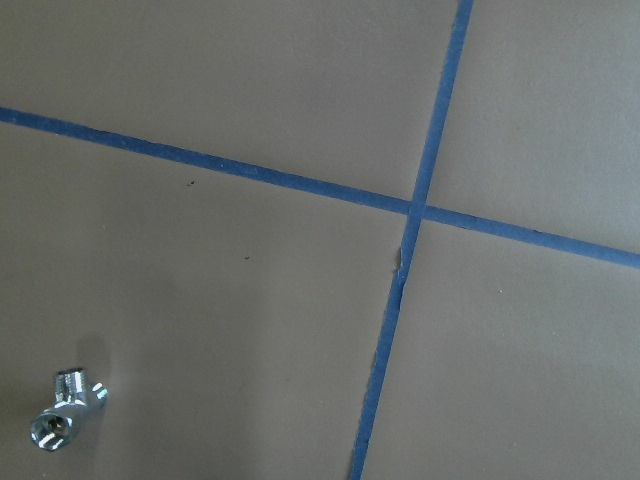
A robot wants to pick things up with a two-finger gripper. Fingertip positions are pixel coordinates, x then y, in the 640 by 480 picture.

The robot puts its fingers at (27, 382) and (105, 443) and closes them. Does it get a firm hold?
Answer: Yes

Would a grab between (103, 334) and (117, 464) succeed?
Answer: No

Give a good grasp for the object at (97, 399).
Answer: [[31, 386], [115, 420]]

